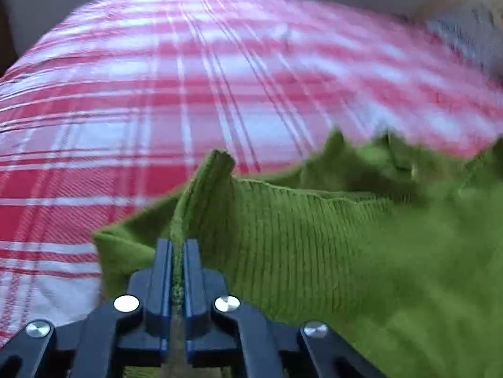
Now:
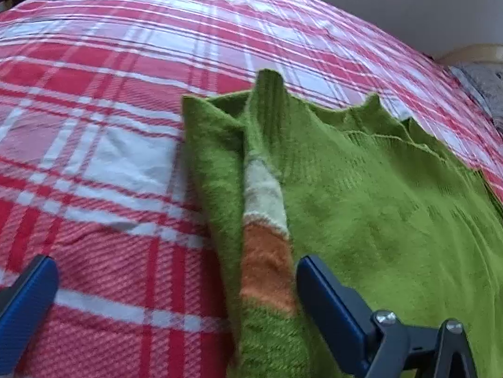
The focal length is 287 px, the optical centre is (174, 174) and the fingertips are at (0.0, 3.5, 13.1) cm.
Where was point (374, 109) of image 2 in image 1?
[337, 152]
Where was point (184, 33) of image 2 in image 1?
[115, 116]
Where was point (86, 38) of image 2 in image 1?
[17, 157]
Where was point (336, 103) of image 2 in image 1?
[294, 151]
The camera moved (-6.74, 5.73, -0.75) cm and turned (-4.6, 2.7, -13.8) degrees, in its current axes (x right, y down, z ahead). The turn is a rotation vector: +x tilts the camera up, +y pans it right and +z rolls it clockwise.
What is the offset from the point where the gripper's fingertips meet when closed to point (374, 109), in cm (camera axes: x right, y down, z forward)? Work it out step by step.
Match in image 1: (337, 152)
Lens distortion: too large to triangulate
Depth ≈ 22.2 cm
Right of the camera ≈ 19.2 cm
Down from the camera ≈ -6.2 cm
Offset = (right, down, depth) - fingertips = (19.2, -6.2, 22.2) - (0.0, 3.5, 13.1) = (19.2, -9.7, 9.1) cm
Between the fingers? no
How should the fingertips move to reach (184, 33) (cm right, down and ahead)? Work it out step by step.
Match in image 1: (115, 116)
Lens distortion: large, but it has little effect on this depth
With the camera's turn undone = (115, 116) rotated by (4.6, -2.7, 13.8) degrees = (118, 77)
Shift in x = 118 - 184 = -66 px
Pixels from centre = 118 - 174 = -56 px
Depth = (focal length · move right - pixels from centre · move ahead) / shift = (287 · (-6.74) - (-56) · (-0.75)) / (-66) = (-1934.38 - 42) / (-66) = -1976.38 / (-66) = 29.9 cm
Right of the camera ≈ 1.1 cm
Down from the camera ≈ -16.2 cm
Offset = (right, down, depth) - fingertips = (1.1, -16.2, 29.9) - (0.0, 3.5, 13.1) = (1.1, -19.7, 16.8) cm
Between the fingers? no
